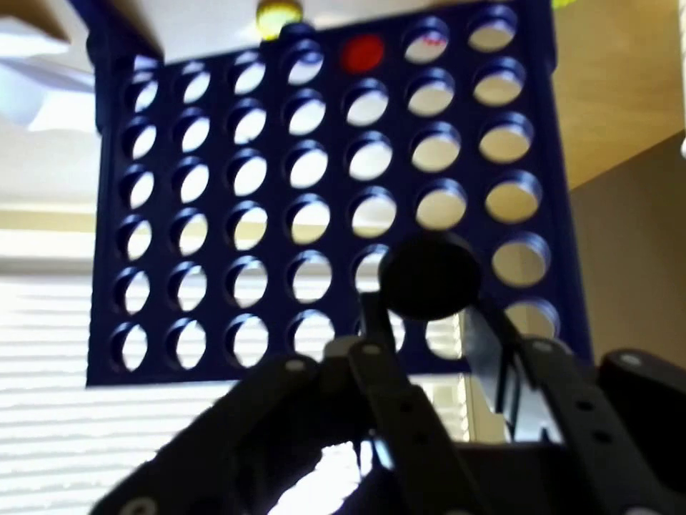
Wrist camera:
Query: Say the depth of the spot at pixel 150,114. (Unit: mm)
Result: That's 317 millimeters.
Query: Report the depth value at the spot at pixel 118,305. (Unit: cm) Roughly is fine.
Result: Close to 29 centimeters.
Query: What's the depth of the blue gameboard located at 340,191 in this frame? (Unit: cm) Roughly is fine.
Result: It's roughly 28 centimeters from the lens.
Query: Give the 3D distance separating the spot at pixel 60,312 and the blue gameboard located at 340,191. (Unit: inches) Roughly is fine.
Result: Roughly 24 inches in a straight line.
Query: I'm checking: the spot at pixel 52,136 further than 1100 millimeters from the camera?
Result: no
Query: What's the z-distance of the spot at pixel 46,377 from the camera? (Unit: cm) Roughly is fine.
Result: Looks like 71 centimeters.
